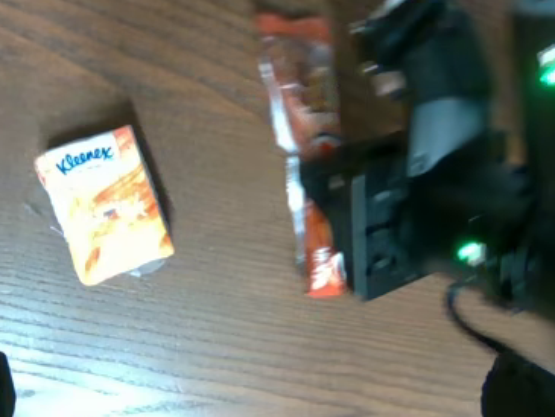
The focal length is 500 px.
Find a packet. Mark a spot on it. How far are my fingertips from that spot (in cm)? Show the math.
Where the fingertips would meet: pixel (242, 380), depth ≈ 9.5 cm
Packet: pixel (93, 174), depth ≈ 25.6 cm
Forward = object depth - fingertip depth = 25.6 - 9.5 = 16.1 cm
Right of the fingertips ≈ -7.9 cm
Down from the fingertips ≈ -5.0 cm
Distance = √(forward² + right² + down²) = √(16.1² + (-7.9)² + (-5.0)²) = 18.6 cm
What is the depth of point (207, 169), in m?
0.305
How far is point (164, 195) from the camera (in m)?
0.299
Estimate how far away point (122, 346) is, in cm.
29.9
